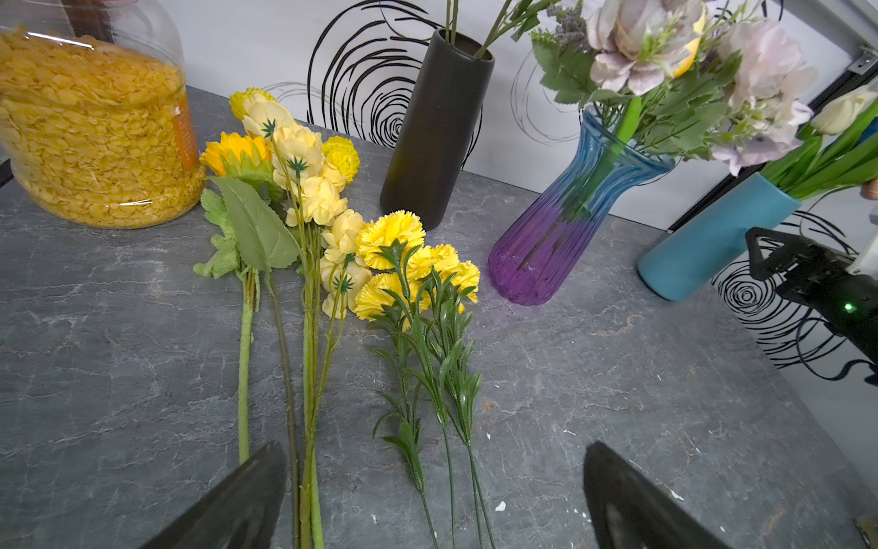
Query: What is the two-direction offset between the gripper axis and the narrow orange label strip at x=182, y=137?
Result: Left 24cm and up 7cm.
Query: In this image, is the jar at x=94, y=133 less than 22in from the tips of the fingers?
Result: Yep.
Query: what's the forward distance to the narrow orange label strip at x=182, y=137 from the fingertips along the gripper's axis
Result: About 25cm.
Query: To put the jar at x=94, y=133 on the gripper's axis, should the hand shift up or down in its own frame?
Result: Up.
